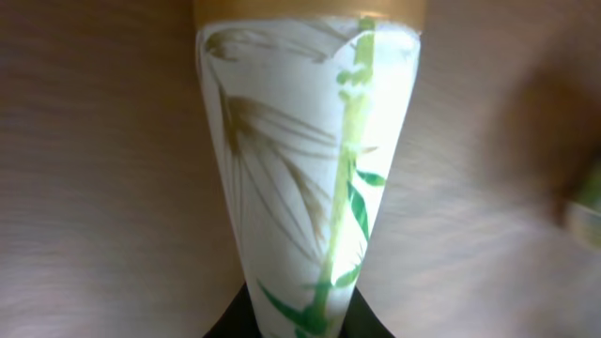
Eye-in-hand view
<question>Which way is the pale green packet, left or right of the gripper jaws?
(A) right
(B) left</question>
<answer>(A)</answer>
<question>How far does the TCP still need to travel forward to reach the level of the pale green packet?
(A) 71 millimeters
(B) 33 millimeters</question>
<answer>(A)</answer>
